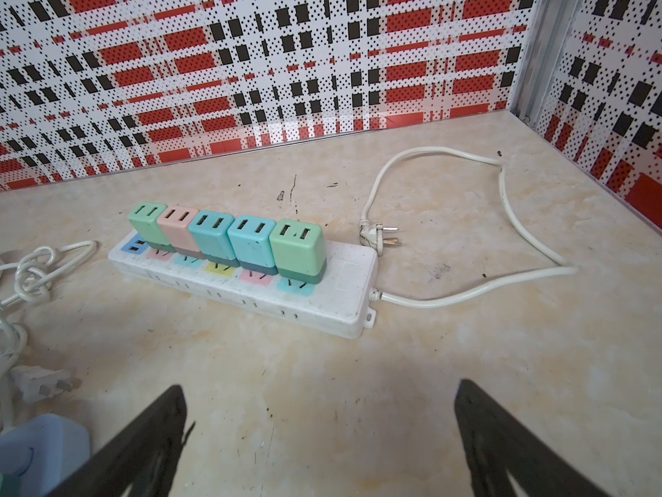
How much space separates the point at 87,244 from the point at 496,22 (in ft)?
2.280

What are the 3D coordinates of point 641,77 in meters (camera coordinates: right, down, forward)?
(0.364, -0.188, 0.346)

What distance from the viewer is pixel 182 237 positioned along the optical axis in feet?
0.870

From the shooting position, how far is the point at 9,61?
435 mm

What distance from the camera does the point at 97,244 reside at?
37.5 cm

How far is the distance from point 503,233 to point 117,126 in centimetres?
68.2

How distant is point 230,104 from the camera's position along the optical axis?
1.708 ft

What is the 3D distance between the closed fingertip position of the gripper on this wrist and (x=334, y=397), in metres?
0.129

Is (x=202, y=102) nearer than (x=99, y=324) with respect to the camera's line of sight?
No

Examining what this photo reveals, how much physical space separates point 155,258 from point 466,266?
32.5cm

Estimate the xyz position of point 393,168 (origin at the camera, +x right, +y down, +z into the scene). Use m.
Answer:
(0.090, -0.109, 0.410)

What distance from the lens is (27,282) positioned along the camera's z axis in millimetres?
314

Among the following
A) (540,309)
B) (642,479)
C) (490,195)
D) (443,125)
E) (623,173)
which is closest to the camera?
(642,479)

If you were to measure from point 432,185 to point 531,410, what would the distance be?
0.824 feet

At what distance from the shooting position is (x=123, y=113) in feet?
1.676

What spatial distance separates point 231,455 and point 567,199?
15.92 inches

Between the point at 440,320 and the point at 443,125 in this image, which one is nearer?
the point at 440,320

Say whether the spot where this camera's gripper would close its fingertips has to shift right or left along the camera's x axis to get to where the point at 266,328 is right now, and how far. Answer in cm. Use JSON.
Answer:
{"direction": "left", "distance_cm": 5.6}

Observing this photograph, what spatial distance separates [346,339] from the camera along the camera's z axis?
0.795 feet

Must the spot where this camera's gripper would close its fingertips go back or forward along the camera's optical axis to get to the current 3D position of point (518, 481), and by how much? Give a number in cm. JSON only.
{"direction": "back", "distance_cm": 2.3}

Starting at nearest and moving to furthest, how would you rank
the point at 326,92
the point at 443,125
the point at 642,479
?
1. the point at 642,479
2. the point at 443,125
3. the point at 326,92

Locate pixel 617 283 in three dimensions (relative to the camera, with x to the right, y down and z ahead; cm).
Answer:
(24.3, 2.7, 25.1)

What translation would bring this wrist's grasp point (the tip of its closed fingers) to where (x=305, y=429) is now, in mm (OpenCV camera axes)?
(-14, 71, 104)

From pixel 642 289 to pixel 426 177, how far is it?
225mm

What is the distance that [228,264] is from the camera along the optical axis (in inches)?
10.68

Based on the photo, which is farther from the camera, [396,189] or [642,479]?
[396,189]

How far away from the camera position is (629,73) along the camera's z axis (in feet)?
1.175
